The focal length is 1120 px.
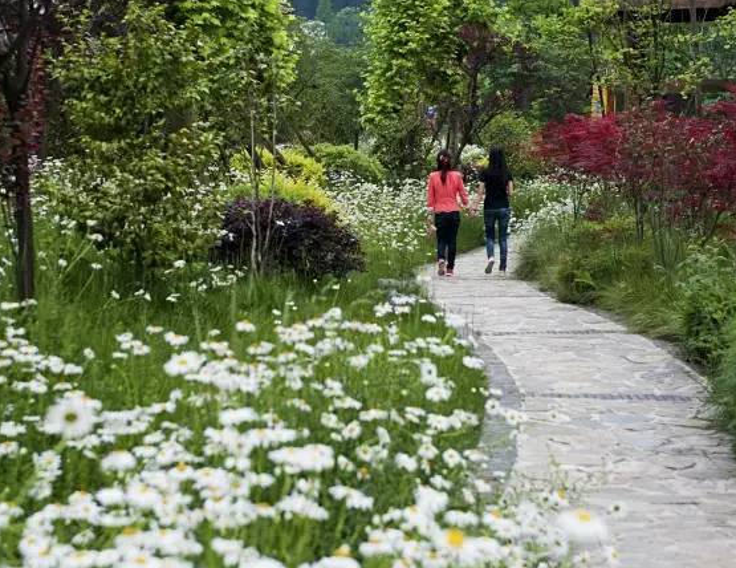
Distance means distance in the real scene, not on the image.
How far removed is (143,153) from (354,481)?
562cm

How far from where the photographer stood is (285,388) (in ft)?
16.3

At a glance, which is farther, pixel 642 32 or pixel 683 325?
pixel 642 32

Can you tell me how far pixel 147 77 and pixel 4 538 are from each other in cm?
615

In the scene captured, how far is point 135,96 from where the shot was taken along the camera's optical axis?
31.2ft

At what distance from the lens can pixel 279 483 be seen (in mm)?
4511

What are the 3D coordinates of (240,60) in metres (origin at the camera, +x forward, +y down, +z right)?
(11.51, -2.31, -1.31)

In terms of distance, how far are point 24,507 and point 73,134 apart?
1294cm

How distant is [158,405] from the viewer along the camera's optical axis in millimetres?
4154

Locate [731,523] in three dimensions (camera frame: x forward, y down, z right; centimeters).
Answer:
(543, 117, 177)

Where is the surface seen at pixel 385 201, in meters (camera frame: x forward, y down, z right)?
(22.19, -1.65, 0.34)

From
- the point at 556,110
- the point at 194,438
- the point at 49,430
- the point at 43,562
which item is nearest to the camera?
the point at 43,562

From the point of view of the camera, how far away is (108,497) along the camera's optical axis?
3.19 m

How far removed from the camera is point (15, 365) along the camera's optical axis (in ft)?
18.1

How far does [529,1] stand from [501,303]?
129 feet

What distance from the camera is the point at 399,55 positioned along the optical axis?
3256cm

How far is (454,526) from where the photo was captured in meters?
3.83

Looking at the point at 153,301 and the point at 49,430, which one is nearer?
the point at 49,430

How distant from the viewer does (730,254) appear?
12.6 meters

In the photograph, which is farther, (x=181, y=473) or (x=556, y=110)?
(x=556, y=110)

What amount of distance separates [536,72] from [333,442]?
34.6m

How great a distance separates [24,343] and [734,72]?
136ft

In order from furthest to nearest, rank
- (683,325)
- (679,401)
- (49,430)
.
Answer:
(683,325), (679,401), (49,430)
